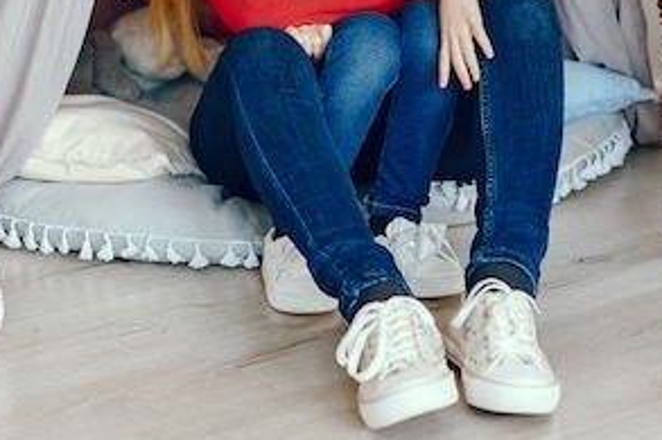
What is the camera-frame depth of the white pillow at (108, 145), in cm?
246.3
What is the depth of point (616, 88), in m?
2.65
